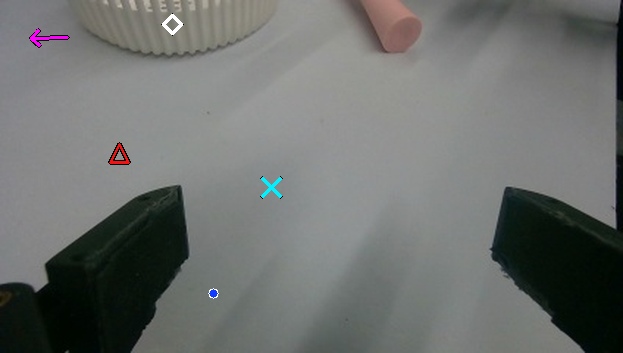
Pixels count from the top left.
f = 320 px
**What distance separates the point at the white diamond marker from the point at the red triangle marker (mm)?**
83 millimetres

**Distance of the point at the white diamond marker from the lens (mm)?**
185 millimetres

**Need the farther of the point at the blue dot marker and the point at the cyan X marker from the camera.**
the point at the cyan X marker

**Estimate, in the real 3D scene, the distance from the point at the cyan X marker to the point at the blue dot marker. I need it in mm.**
56 millimetres

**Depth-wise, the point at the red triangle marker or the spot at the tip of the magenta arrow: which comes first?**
the point at the red triangle marker

